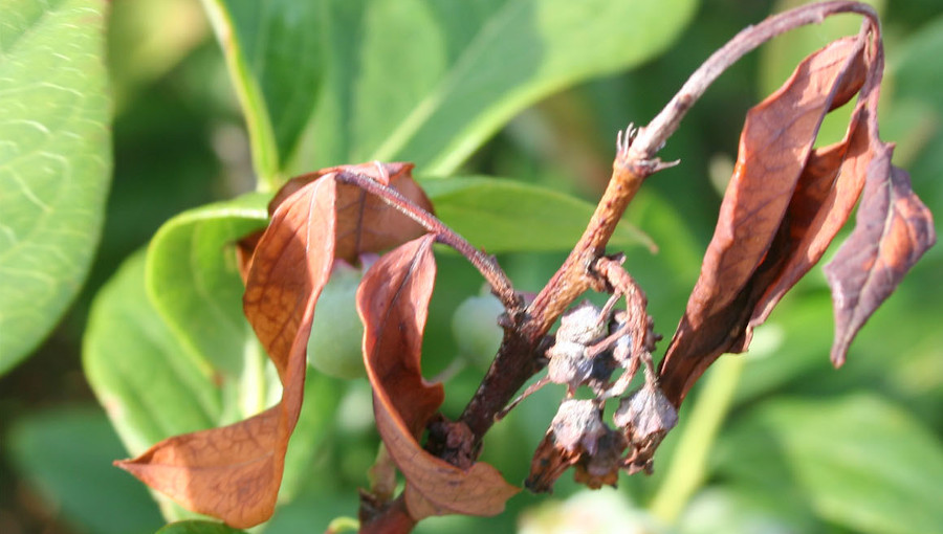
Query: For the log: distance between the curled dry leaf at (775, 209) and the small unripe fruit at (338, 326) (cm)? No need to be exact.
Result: ~4 centimeters
